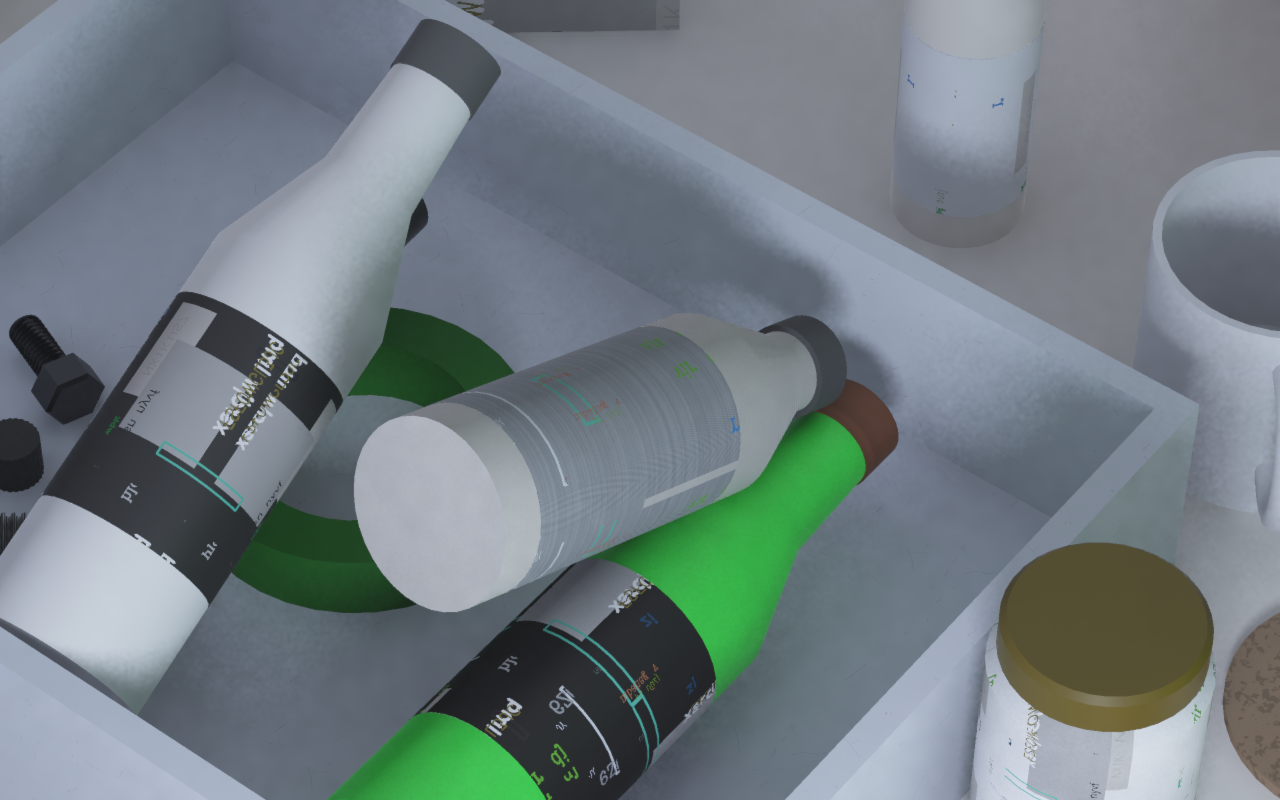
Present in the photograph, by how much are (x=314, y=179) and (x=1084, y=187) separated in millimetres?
309

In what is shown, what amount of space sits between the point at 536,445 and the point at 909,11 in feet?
0.88

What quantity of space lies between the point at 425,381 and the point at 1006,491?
192 millimetres

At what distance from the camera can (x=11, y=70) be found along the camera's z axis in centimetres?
137.4

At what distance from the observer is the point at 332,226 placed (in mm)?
1256

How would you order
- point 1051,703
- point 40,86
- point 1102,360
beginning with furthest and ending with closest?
point 40,86 > point 1102,360 > point 1051,703

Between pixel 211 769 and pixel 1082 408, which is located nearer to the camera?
pixel 211 769

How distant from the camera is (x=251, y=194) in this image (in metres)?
1.44

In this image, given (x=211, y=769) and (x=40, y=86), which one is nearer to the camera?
(x=211, y=769)

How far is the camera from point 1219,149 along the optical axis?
1.46 m

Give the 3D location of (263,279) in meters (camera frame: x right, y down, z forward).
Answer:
(-0.112, -0.036, 1.245)

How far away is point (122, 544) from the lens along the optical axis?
1.22m

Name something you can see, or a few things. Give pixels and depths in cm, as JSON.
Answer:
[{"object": "bolt", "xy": [56, 372], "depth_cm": 135.1}, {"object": "jar", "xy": [1095, 680], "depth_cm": 114.6}]

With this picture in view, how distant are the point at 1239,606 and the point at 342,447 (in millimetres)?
293

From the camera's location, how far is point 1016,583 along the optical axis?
116.9 centimetres

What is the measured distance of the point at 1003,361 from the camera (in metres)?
1.30

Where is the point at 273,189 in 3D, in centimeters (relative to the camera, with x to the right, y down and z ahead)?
(-12.6, -7.3, 143.7)

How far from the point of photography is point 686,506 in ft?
4.04
